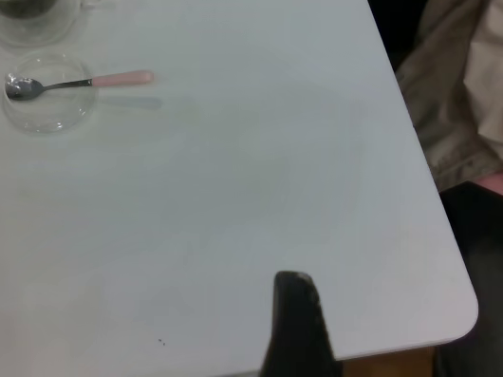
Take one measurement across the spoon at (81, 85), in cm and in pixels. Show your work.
True span: about 13.6 cm
Edge pixels: (5, 90), (151, 81)
Span in the image = sqrt((151 - 5)^2 + (90 - 81)^2) = 146 px
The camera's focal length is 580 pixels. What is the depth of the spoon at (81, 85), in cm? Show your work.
Depth = focal length * true span / span in the image = 580 * 13.6 / 146 = 54.0 cm
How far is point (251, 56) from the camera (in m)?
0.563
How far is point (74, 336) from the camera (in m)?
0.444
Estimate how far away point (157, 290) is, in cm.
46.0
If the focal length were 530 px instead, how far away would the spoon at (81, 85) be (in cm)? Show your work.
Depth = focal length * true span / span in the image = 530 * 13.6 / 146 = 49.4 cm
